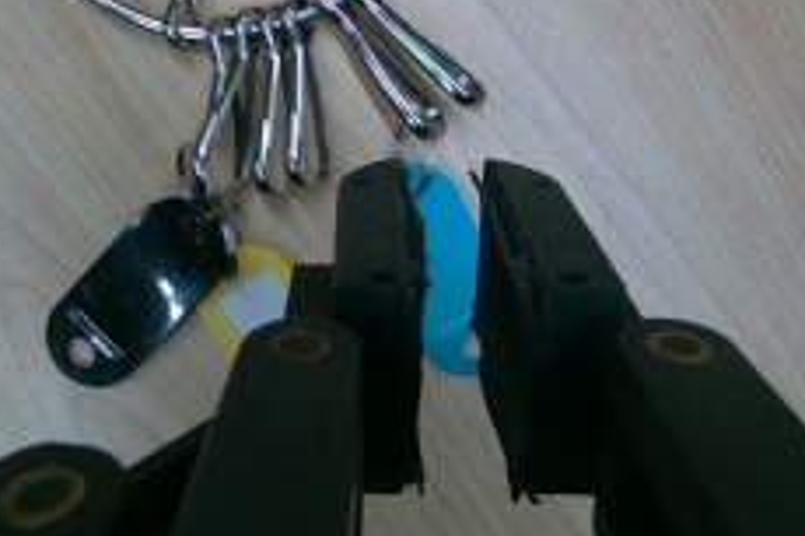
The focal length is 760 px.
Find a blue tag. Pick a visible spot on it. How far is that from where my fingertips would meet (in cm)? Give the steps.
Where the fingertips would meet: at (437, 219), depth ≈ 11.2 cm
Blue tag: at (453, 236), depth ≈ 15.9 cm
Ahead = object depth - fingertip depth = 15.9 - 11.2 = 4.7 cm
Right of the fingertips ≈ 0.7 cm
Down from the fingertips ≈ 0.6 cm
Straight-line distance = sqrt(ahead^2 + right^2 + down^2) = sqrt(4.7^2 + 0.7^2 + 0.6^2) = 4.8 cm
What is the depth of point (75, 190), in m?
0.159
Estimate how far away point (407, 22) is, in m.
0.157
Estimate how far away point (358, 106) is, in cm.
15.9
